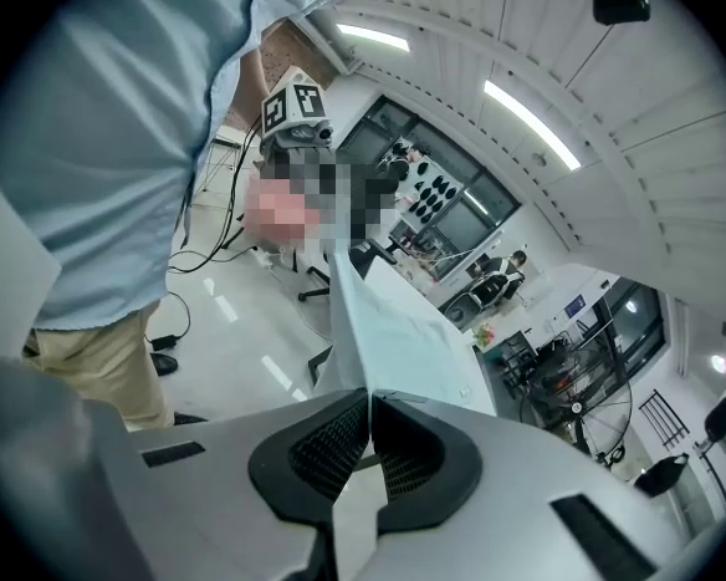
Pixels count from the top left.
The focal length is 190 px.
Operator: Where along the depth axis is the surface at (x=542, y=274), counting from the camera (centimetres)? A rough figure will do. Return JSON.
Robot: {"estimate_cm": 231}
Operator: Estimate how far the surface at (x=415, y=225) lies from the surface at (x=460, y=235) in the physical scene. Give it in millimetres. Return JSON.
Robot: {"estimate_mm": 878}
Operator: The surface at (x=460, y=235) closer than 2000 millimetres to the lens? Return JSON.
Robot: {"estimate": false}
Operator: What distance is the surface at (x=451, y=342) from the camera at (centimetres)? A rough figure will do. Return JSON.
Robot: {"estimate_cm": 73}
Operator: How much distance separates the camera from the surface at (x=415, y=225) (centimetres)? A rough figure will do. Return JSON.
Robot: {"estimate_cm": 350}
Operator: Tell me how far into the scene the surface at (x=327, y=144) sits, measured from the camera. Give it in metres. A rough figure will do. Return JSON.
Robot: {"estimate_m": 0.26}
